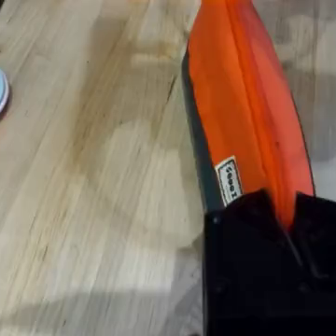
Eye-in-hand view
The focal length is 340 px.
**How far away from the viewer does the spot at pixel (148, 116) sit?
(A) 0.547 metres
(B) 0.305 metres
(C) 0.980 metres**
(B) 0.305 metres

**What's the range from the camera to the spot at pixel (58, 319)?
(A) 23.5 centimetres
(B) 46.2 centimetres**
(A) 23.5 centimetres

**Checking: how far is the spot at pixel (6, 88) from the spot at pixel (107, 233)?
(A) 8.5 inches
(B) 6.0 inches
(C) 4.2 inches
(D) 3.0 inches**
(B) 6.0 inches

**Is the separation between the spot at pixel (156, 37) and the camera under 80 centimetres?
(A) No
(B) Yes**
(B) Yes

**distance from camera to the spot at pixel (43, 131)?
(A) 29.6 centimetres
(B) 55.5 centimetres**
(A) 29.6 centimetres

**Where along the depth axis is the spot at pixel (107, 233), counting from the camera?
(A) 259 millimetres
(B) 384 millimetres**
(A) 259 millimetres

